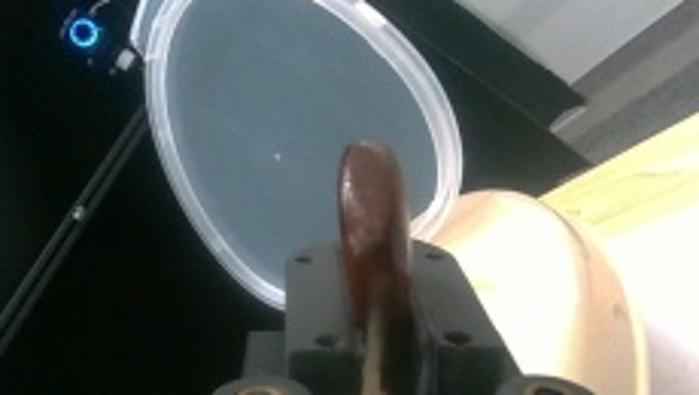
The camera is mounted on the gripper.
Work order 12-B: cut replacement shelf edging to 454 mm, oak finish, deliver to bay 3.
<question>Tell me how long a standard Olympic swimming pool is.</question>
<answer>A standard Olympic swimming pool is 50 metres long.</answer>
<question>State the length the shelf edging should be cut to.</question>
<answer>454 mm</answer>
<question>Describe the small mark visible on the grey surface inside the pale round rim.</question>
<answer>There is a tiny white speck on the otherwise plain surface.</answer>
<question>distance from the spot @ (366, 217) to the lid @ (302, 107)?</question>
<answer>Taking depth into account, the spot @ (366, 217) and the lid @ (302, 107) are 156 millimetres apart.</answer>
<question>Judging from the image, how far is the spot at pixel (609, 1) from the spot at pixel (34, 265)?</question>
<answer>A string stretched from the spot at pixel (609, 1) to the spot at pixel (34, 265) would measure 1523 millimetres.</answer>
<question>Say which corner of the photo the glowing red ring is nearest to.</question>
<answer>The glowing ring is blue rather than red, and it is nearest the top left corner.</answer>
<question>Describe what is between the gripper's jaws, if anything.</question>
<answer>A glossy brown rounded object</answer>
